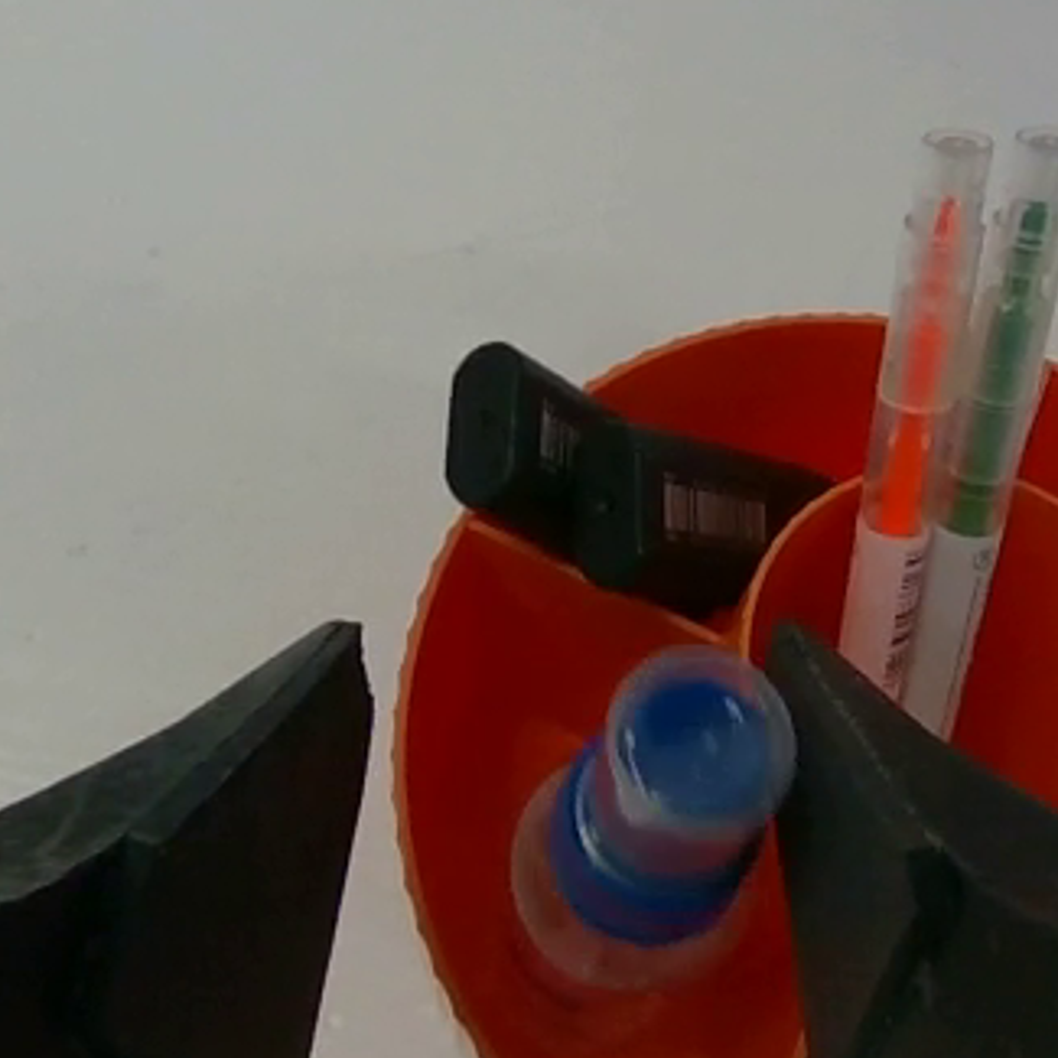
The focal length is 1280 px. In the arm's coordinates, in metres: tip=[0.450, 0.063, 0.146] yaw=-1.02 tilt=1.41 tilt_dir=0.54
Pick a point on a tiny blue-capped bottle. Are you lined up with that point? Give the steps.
Tiny blue-capped bottle: at (636, 841)
Going straight down, the gripper lands at: (528, 910)
Gap right in the picture ≈ 0.007 m
Gap up in the picture ≈ -0.027 m, ignoring height (the point only appears above the landing spot because of the viewpoint)
Picture right, in the arm's axes = (cos(yaw), sin(yaw)) = (cos(-1.02), sin(-1.02)) = (0.523, -0.852)
Picture up, in the arm's axes = (-sin(yaw), cos(yaw)) = (0.852, 0.523)
Move = gap right × picture right + gap up × picture up = 0.007 × (0.523, -0.852) + (-0.027) × (0.852, 0.523) = (-0.019, -0.020) m
New position = tip + move = (0.450, 0.063) + (-0.019, -0.020) = (0.431, 0.043) m
Distance to move = √((-0.019)² + (-0.020)²) = 0.028 m
Lined up (within 0.02 m)? 0.028 ≥ 0.02, so no
